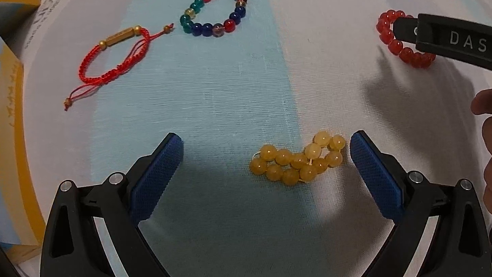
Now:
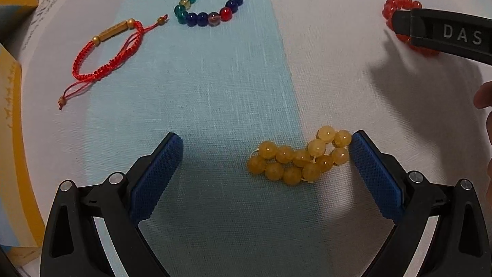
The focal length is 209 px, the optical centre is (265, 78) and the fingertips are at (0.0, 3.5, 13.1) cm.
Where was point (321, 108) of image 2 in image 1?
[318, 114]
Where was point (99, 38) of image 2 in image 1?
[105, 43]
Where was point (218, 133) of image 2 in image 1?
[222, 137]
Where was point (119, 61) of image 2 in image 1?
[126, 67]
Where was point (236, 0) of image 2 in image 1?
[239, 13]
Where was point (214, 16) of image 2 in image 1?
[218, 27]
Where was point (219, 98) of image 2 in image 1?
[223, 104]
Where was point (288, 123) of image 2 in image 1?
[288, 129]
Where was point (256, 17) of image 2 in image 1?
[257, 29]
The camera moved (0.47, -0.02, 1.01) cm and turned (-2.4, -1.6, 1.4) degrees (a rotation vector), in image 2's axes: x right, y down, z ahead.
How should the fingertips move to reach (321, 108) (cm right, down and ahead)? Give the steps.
Same point in image 1: (318, 114)
Lens distortion: small
Without the rotation = (318, 114) rotated by (2.4, 1.6, -1.4) degrees = (325, 104)
Parallax in x = 325 - 321 = 4 px, too small to triangulate
Depth ≈ 12.5 cm
Right of the camera ≈ 3.5 cm
Down from the camera ≈ 1.8 cm
From the fingertips = (right, down, depth) - fingertips = (3.5, 1.8, 12.5) - (0.0, 3.5, 13.1) = (3.5, -1.7, -0.6) cm
Is that point where the fingertips would close? maybe
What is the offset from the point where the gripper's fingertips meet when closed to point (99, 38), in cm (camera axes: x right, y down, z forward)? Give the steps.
Same point in image 1: (105, 43)
Lens distortion: too large to triangulate
Depth ≈ 13.6 cm
Right of the camera ≈ -14.4 cm
Down from the camera ≈ -3.4 cm
From the fingertips = (right, down, depth) - fingertips = (-14.4, -3.4, 13.6) - (0.0, 3.5, 13.1) = (-14.4, -6.9, 0.5) cm
Is that point where the fingertips would close? no
